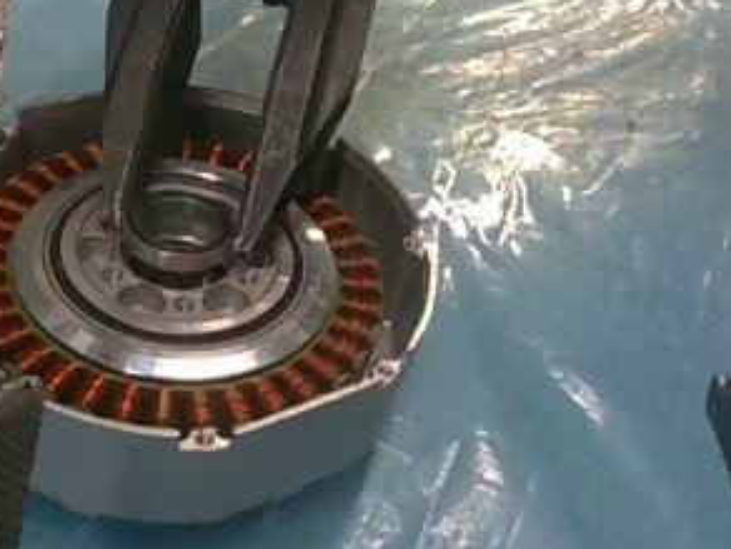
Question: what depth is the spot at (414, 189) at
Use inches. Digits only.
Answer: 10.6

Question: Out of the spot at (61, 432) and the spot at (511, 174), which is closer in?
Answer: spot at (61, 432)

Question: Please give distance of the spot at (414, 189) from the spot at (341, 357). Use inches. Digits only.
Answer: 4.1

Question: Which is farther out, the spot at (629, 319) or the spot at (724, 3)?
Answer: spot at (724, 3)

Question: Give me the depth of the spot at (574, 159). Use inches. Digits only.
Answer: 11.8

